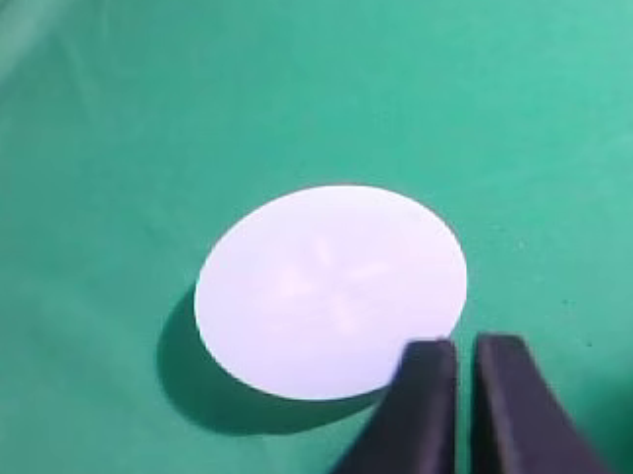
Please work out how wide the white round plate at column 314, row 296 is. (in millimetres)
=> It measures about 120 millimeters.
